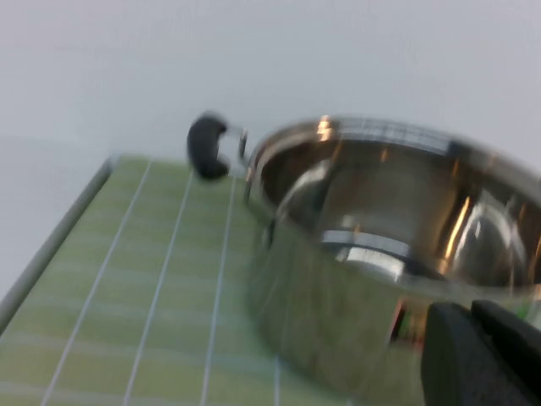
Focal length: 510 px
Give me the depth of point [392, 101].
A: 54 cm
B: 29 cm
A: 54 cm

What's the length of the vector from point [189, 283] to the empty steel pot at pixel [381, 246]?
A: 19 cm
B: 38 cm
C: 77 cm
D: 157 cm
A: 19 cm

what's the real distance point [532, 353] to point [402, 68]
A: 32 cm
B: 48 cm
B: 48 cm

What's the camera's distance to the empty steel pot at pixel [381, 246]?
A: 19 cm
B: 12 cm
C: 30 cm
D: 49 cm
D: 49 cm

What is the distance between the camera and point [161, 174]?
A: 58 cm
B: 28 cm
C: 121 cm
A: 58 cm

Find the depth of point [334, 368].
A: 51 cm
B: 33 cm
B: 33 cm

